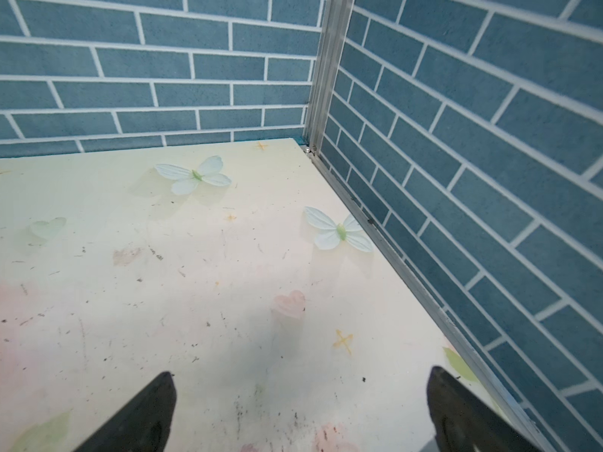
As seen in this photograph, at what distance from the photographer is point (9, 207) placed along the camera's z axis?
30.7 cm

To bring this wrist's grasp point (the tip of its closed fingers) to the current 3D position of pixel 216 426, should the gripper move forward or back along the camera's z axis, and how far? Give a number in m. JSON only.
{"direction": "forward", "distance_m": 0.108}

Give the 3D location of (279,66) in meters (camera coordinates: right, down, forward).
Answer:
(-0.041, -0.273, 0.481)

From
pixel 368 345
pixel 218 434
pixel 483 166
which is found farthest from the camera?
pixel 483 166

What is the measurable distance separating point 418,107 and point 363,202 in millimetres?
183

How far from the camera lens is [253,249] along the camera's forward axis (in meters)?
0.330

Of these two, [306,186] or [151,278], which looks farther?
[306,186]

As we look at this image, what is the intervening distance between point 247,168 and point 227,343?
0.944ft

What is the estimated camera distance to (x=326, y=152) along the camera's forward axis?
58.3cm

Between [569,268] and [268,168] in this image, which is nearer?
[569,268]

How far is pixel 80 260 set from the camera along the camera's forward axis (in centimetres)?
27.6

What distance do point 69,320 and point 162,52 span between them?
0.366m

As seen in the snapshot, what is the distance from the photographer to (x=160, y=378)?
0.087 m

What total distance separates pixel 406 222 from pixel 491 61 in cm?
20.8

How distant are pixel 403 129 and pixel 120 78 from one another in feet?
1.411

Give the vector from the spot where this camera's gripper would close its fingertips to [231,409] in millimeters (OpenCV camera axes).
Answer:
(-57, 91, 117)

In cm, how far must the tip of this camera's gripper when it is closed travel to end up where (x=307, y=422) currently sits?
15.9

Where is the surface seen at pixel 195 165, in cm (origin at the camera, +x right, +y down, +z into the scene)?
(-17.7, -9.3, 42.7)

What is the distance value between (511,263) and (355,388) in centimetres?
21.4

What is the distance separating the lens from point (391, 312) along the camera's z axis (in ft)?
0.992

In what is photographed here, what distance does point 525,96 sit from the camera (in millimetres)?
251

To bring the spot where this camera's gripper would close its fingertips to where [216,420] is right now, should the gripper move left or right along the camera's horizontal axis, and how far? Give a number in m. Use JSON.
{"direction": "left", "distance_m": 0.068}

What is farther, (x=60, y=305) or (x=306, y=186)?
(x=306, y=186)

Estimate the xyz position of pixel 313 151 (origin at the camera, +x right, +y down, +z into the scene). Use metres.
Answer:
(0.029, -0.159, 0.602)

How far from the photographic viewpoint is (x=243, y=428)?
0.202 m

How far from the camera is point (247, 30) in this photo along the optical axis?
423mm

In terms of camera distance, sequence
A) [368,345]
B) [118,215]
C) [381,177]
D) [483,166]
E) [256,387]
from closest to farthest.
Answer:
1. [256,387]
2. [368,345]
3. [483,166]
4. [118,215]
5. [381,177]
